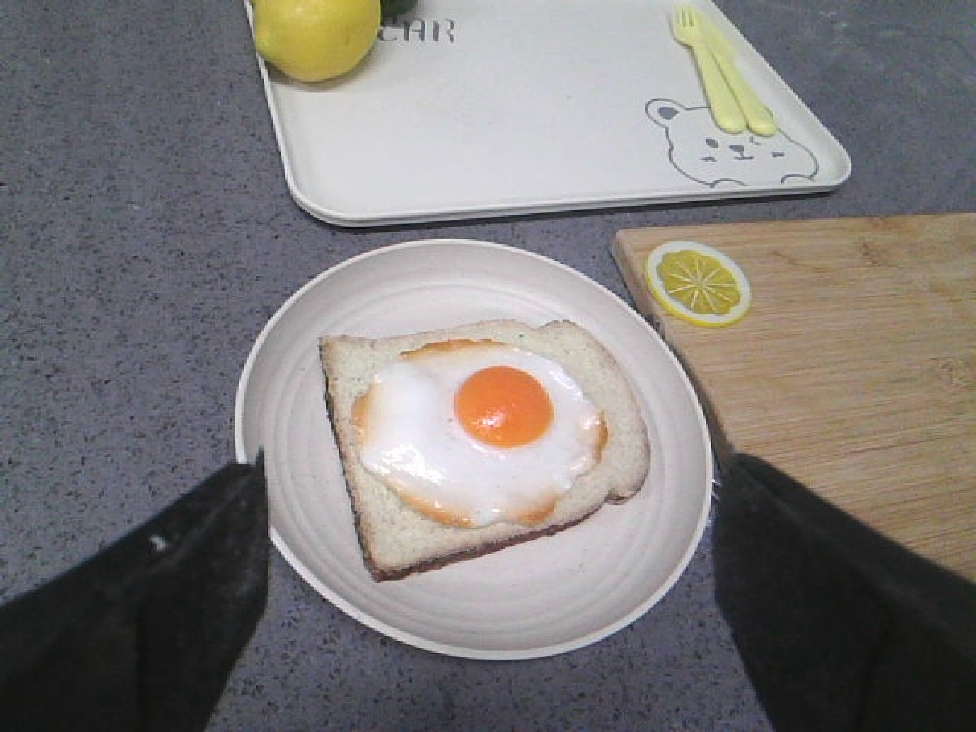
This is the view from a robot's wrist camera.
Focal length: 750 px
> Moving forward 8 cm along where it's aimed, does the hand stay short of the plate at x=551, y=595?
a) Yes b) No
a
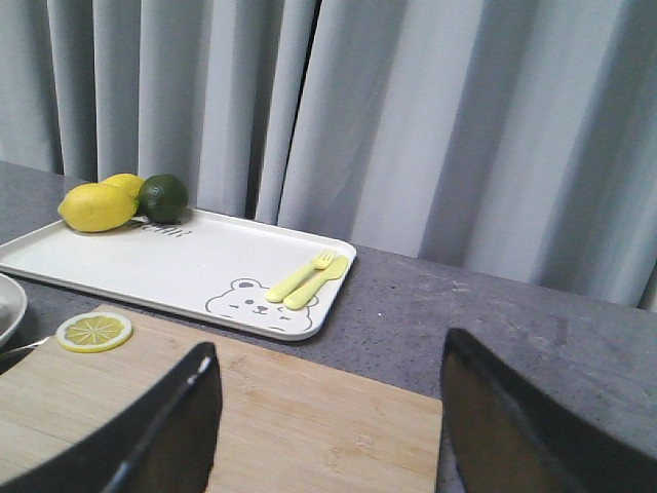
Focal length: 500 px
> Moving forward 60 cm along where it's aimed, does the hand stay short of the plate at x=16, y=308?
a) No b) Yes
a
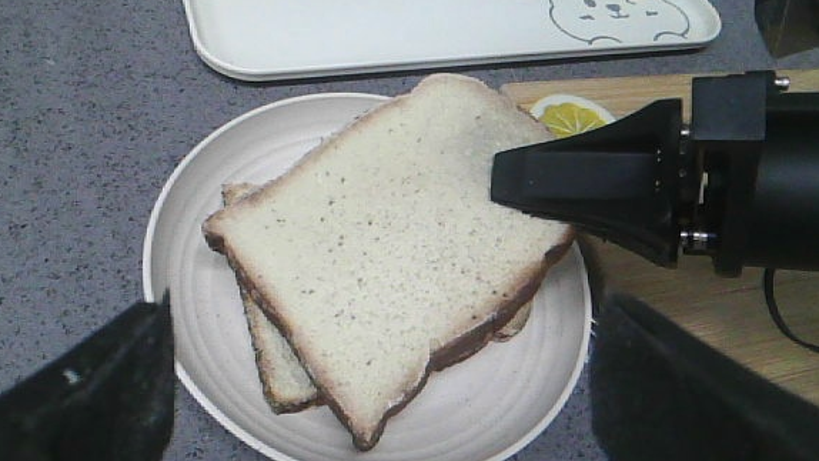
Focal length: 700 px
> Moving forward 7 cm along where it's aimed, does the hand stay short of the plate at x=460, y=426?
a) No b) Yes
b
